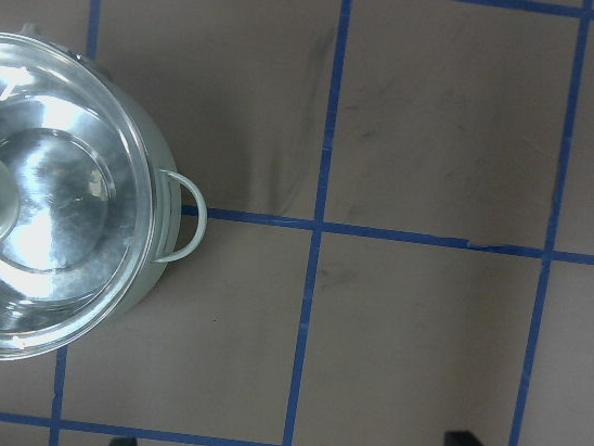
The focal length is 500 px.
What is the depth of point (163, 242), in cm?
40.5
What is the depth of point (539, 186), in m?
0.500
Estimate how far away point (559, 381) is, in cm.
51.9
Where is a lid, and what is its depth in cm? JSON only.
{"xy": [63, 260], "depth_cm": 43.3}
